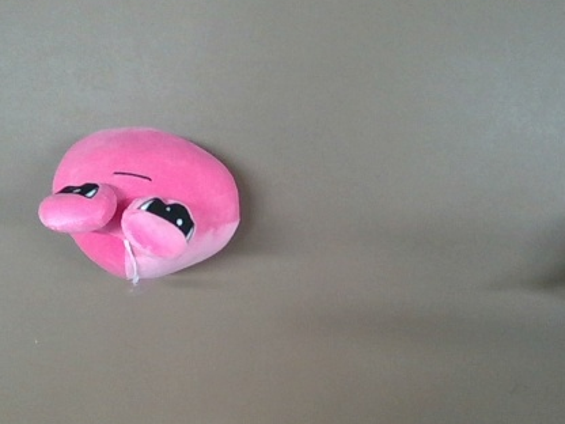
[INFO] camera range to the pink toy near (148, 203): 41 cm
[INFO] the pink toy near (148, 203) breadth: 16 cm
